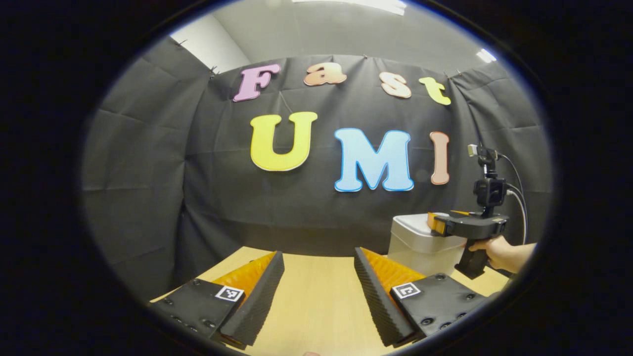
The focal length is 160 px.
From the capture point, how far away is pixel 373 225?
0.722 m

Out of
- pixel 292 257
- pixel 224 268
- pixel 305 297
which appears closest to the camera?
pixel 305 297

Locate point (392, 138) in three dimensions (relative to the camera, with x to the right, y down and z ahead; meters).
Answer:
(0.392, -0.262, 0.711)

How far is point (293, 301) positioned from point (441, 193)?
943mm

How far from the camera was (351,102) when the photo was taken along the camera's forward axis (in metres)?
0.730

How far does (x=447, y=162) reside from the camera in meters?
0.699

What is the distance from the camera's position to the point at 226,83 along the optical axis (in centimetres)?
79.6

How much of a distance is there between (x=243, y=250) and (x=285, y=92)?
1024 mm

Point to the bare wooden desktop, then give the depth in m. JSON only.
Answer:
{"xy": [317, 302], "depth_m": 0.367}

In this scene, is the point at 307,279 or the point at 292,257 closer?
the point at 307,279

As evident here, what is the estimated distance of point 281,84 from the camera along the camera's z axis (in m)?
0.758

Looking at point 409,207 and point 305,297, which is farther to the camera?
point 409,207

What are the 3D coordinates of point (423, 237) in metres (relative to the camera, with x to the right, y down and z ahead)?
(0.247, 0.141, 0.281)

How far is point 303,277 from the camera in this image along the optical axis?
1.741ft

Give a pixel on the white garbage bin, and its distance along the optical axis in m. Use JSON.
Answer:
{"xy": [420, 245], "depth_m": 0.283}

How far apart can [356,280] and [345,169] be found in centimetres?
55.3

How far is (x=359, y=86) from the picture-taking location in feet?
2.389

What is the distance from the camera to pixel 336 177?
0.729m

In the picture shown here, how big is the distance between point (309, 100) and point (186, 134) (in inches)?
33.58
